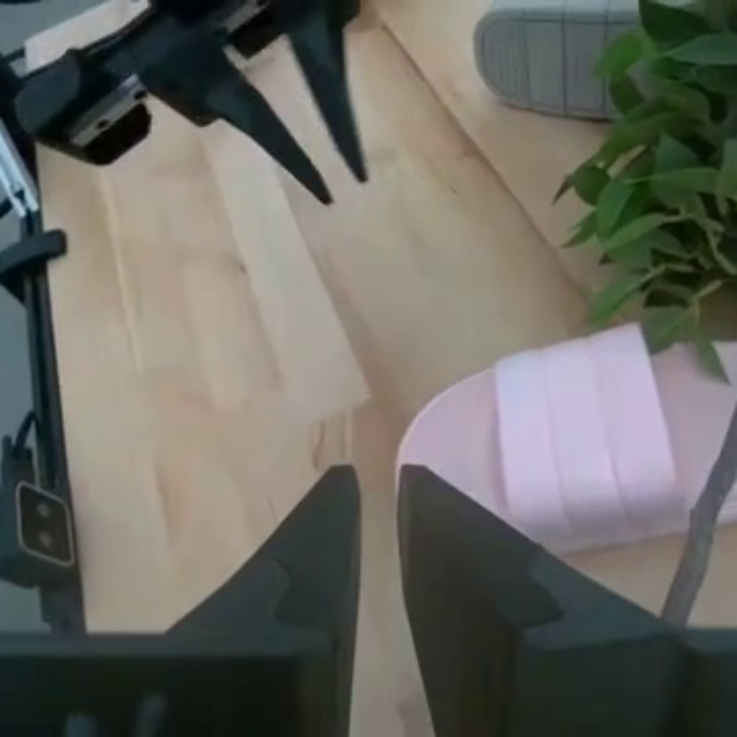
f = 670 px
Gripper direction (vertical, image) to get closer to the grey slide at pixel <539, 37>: up.
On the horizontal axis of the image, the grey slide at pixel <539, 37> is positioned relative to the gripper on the right.
